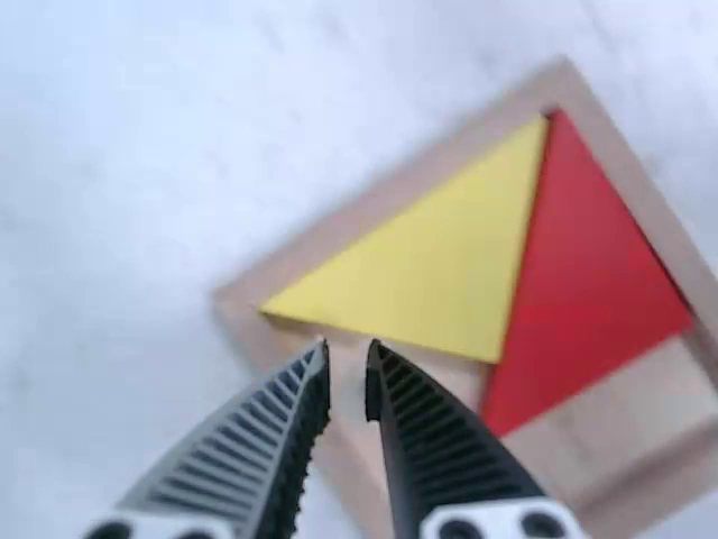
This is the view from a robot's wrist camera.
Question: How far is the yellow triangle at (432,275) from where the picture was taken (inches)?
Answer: Roughly 5.6 inches.

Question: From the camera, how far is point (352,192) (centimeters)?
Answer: Roughly 14.2 centimeters.

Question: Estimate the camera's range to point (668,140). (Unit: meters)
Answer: Roughly 0.138 meters.

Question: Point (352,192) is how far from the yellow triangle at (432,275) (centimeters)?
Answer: Roughly 3.2 centimeters.

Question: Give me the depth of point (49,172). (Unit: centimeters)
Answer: Roughly 14.6 centimeters.

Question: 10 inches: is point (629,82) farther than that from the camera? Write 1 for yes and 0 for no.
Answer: 0

